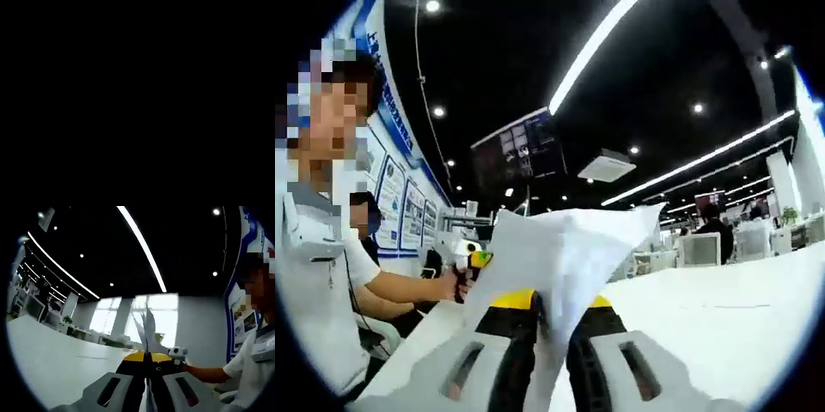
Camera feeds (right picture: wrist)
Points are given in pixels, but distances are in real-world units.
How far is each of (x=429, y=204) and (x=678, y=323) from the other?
13.883 ft

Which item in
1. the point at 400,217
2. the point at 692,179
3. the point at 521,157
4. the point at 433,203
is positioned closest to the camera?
the point at 521,157

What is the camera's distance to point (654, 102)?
214.1 cm

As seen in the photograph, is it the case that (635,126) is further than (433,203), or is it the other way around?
(433,203)

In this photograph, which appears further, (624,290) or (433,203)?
(433,203)

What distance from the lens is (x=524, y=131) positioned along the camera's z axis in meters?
0.87

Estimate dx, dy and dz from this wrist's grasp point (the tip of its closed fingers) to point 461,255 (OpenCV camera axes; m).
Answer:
(-0.211, 0.051, 0.237)

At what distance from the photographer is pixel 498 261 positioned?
0.26 m

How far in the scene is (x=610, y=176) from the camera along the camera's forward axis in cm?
376.5

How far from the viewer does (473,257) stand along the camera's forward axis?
11.80 inches

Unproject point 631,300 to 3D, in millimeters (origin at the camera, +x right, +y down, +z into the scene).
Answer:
(235, 269, 438)

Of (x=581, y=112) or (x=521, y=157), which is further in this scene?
(x=581, y=112)

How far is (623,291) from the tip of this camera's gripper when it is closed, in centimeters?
56.8

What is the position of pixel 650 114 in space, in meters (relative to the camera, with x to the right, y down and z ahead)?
(1.678, -1.580, 2.405)

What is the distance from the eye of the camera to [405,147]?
188.2cm

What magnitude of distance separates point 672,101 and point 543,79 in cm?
205.4

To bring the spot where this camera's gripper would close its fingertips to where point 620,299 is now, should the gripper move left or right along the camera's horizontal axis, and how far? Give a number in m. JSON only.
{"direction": "right", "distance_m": 0.202}

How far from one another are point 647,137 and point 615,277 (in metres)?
2.68

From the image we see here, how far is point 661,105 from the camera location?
2151 mm

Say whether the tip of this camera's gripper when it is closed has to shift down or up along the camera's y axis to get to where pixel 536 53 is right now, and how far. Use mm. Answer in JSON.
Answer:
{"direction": "up", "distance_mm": 1865}

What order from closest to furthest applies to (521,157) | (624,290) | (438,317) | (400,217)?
(438,317), (624,290), (521,157), (400,217)

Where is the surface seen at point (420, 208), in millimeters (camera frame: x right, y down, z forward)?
(-2447, 11, 2788)

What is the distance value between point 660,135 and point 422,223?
499.7 cm

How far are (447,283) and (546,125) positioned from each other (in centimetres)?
78.3

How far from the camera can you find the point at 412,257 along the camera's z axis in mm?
2284

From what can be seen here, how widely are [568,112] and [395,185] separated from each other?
2757 millimetres

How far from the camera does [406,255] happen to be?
6.857 feet
